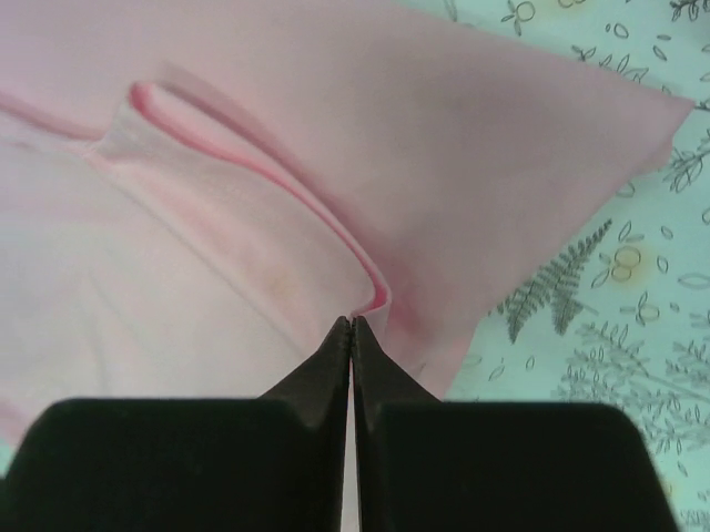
camera depth of the surface at column 345, row 50: 0.162 m
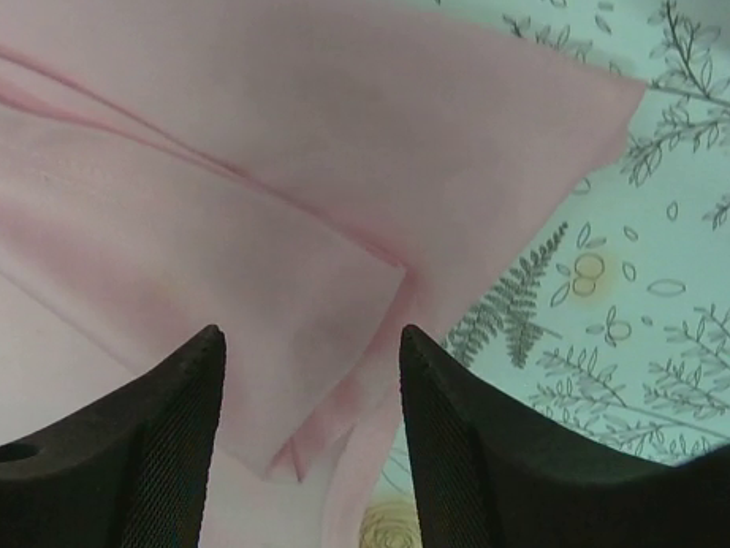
camera depth of the surface at column 455, row 10: 0.167 m
